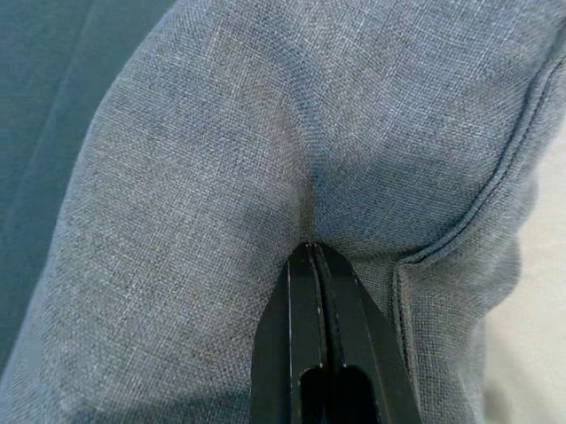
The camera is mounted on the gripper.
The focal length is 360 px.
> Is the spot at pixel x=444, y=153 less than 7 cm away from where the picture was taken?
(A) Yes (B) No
(B)
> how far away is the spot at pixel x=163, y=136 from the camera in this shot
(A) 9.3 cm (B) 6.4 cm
(A)
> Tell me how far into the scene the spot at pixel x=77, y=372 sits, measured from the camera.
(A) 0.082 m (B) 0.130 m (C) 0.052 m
(A)
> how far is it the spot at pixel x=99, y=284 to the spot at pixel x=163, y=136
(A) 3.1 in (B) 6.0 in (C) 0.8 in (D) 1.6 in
(D)
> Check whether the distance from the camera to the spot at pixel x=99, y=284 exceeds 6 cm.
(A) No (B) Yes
(B)
